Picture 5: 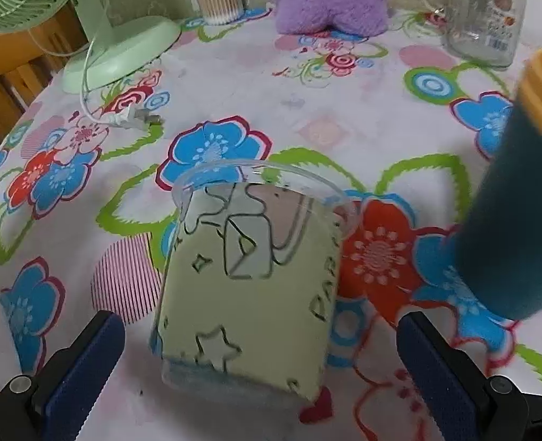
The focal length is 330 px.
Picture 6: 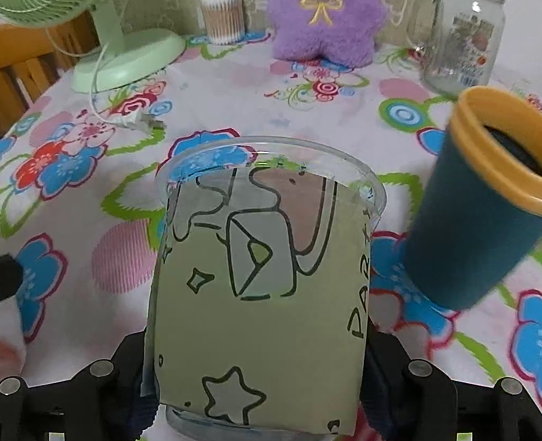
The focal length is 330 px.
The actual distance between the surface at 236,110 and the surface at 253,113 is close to 1.7 centimeters.
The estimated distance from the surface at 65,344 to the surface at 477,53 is 42.3 centimeters.
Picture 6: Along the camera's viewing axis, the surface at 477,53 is 25.0 centimeters out.
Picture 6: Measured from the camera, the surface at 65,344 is 16.2 centimeters away.
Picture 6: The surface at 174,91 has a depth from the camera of 32.9 centimeters.
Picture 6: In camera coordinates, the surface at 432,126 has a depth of 27.1 centimeters.
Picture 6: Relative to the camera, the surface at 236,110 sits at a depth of 29.5 centimeters.
